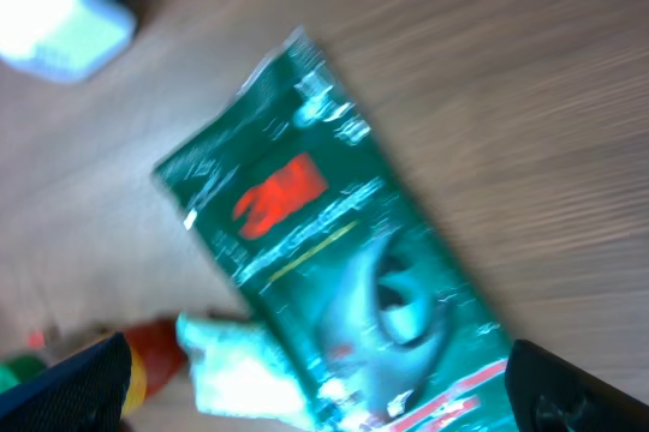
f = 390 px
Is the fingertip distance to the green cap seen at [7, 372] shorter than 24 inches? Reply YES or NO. YES.
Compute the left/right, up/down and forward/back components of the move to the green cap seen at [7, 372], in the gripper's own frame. Left 9.8 inches, then down 6.7 inches, then forward 6.0 inches.
